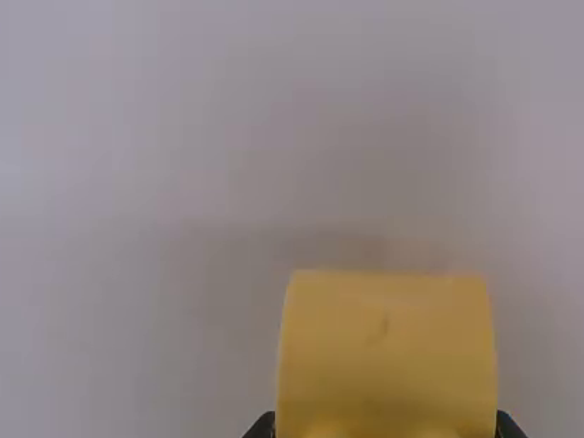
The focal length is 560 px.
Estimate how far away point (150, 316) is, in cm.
11.9
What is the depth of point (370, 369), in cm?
8.1
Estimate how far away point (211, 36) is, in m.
0.107
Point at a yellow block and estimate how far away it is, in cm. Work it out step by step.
Pixel: (387, 387)
Edge pixels: (277, 425), (493, 425)
Size in pixels = 493 - 277 = 216 px
Physical size ≈ 3.2 cm
Depth = focal length × physical size / size in pixels = 560 × 3.2 / 216 = 8.3 cm
